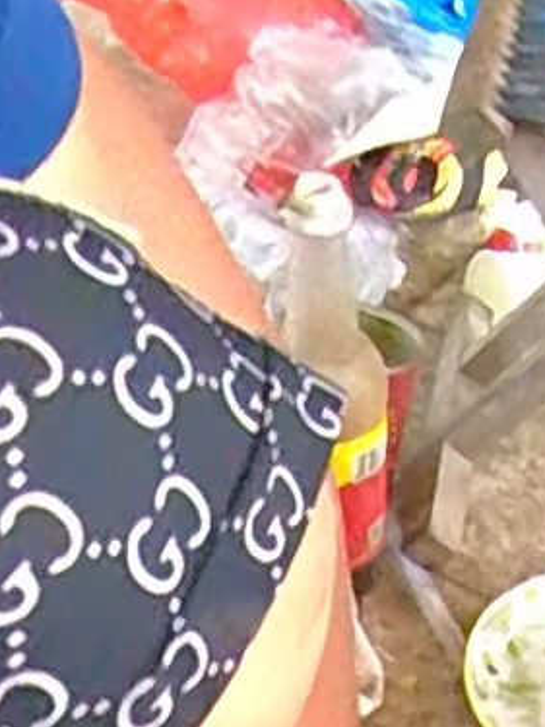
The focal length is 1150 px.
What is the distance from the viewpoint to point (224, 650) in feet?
0.548

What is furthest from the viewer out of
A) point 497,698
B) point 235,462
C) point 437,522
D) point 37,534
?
point 437,522

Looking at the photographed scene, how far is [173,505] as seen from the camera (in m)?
0.165

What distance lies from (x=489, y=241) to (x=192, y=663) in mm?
917

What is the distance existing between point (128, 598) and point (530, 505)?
704mm

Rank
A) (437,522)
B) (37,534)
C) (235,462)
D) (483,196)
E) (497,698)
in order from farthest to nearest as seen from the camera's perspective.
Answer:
(483,196) → (437,522) → (497,698) → (235,462) → (37,534)

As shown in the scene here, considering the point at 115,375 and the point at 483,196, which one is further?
the point at 483,196

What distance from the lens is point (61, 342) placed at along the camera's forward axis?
16.4 centimetres

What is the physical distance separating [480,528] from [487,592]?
61 millimetres

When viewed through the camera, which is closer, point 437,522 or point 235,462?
point 235,462

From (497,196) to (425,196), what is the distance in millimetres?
68

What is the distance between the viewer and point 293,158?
1183 mm

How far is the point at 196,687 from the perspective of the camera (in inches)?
6.51

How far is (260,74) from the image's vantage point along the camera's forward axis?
1265 millimetres

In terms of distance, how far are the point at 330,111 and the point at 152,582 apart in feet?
3.473

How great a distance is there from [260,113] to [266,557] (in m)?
1.108

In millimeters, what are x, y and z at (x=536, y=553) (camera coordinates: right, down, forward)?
(181, 129, 766)

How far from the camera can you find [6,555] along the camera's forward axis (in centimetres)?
14.9

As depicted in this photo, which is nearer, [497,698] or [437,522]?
[497,698]

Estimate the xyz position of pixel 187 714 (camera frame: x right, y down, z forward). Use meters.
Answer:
(-0.013, 0.051, 0.164)

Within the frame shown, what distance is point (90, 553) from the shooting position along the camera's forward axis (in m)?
0.154

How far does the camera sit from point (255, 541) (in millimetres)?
173

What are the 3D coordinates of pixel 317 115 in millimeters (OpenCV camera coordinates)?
(47, -242, 1185)
